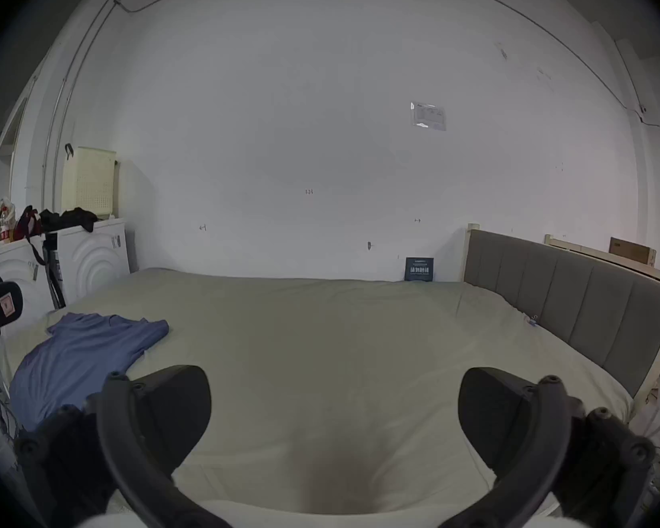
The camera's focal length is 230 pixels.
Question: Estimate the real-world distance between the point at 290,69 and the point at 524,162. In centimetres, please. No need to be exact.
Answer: 170 cm.

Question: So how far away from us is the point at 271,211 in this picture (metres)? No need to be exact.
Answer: 1.22 m.

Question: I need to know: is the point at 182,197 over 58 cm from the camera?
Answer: Yep.

